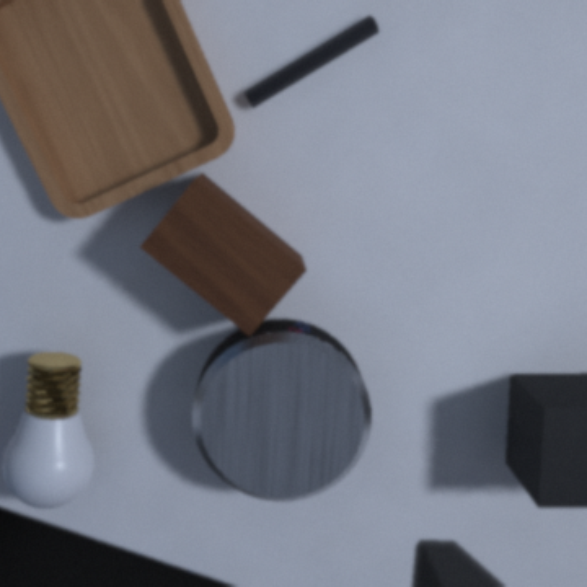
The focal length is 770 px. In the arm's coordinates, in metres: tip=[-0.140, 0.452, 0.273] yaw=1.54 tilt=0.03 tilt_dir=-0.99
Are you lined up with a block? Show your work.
Block: at (225, 255)
Spot straight below the gripper: (227, 244)
Error right in the image ≈ -0.001 m
Error up in the image ≈ -0.004 m
Image right, in the arm's axes = (cos(yaw), sin(yaw)) = (cos(1.54), sin(1.54)) = (0.031, 1.000)
Image up, in the arm's axes = (-sin(yaw), cos(yaw)) = (-1.000, 0.031)
Move = error right · image right + error up · image up = -0.001 · (0.031, 1.000) + (-0.004) · (-1.000, 0.031) = (0.004, -0.001) m
Goal = tip + move = (-0.140, 0.452) + (0.004, -0.001) = (-0.136, 0.451) m
Distance to move = √(0.004² + (-0.001)²) = 0.004 m
Lined up (within 0.02 m)? 0.004 < 0.02, so yes
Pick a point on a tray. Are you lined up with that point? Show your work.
Tray: at (101, 93)
Spot straight below the gripper: (227, 244)
Error right in the image ≈ -0.063 m
Error up in the image ≈ 0.064 m
Image right, in the arm's axes = (cos(yaw), sin(yaw)) = (cos(1.54), sin(1.54)) = (0.031, 1.000)
Image up, in the arm's axes = (-sin(yaw), cos(yaw)) = (-1.000, 0.031)
Move = error right · image right + error up · image up = -0.063 · (0.031, 1.000) + 0.064 · (-1.000, 0.031) = (-0.066, -0.061) m
Goal = tip + move = (-0.140, 0.452) + (-0.066, -0.061) = (-0.206, 0.391) m
Distance to move = √((-0.066)² + (-0.061)²) = 0.090 m
Lined up (within 0.02 m)? 0.090 ≥ 0.02, so no
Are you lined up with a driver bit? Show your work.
Driver bit: at (312, 61)
Spot straight below the gripper: (227, 244)
Error right in the image ≈ 0.035 m
Error up in the image ≈ 0.081 m
Image right, in the arm's axes = (cos(yaw), sin(yaw)) = (cos(1.54), sin(1.54)) = (0.031, 1.000)
Image up, in the arm's axes = (-sin(yaw), cos(yaw)) = (-1.000, 0.031)
Move = error right · image right + error up · image up = 0.035 · (0.031, 1.000) + 0.081 · (-1.000, 0.031) = (-0.080, 0.038) m
Goal = tip + move = (-0.140, 0.452) + (-0.080, 0.038) = (-0.220, 0.490) m
Distance to move = √((-0.080)² + 0.038²) = 0.089 m
Lined up (within 0.02 m)? 0.089 ≥ 0.02, so no
